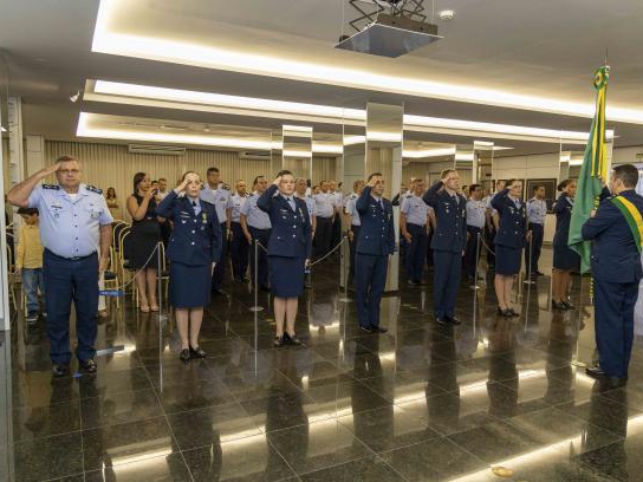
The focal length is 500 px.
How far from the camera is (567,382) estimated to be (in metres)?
3.93

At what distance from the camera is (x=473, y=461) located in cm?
274

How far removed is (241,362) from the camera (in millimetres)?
4360

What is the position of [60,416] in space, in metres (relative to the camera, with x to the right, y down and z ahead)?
(-1.69, 1.14, 3.26)

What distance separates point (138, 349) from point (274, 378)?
1.52 meters

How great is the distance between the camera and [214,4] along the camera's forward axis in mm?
4497

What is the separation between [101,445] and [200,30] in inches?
160

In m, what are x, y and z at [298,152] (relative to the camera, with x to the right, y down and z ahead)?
(-0.47, -1.82, 10.29)

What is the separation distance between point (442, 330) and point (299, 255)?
75.4 inches

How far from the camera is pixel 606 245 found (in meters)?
3.96

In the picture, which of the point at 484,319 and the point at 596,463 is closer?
the point at 596,463

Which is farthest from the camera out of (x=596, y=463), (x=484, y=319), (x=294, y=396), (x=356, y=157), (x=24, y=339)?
(x=356, y=157)

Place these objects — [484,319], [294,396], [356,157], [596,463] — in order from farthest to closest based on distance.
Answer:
[356,157] → [484,319] → [294,396] → [596,463]

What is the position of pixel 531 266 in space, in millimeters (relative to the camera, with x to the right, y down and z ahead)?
(3799, 460, 8945)

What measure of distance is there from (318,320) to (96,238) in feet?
8.93

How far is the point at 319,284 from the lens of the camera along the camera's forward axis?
8.31 meters

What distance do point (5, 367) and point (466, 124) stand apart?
9.85 meters

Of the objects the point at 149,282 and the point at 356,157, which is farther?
the point at 356,157

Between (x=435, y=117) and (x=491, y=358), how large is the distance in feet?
20.4

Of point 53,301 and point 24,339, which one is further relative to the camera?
point 24,339

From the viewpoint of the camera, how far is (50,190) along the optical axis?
12.4ft

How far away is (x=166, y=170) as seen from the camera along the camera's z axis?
15607mm

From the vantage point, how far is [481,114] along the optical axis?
893cm
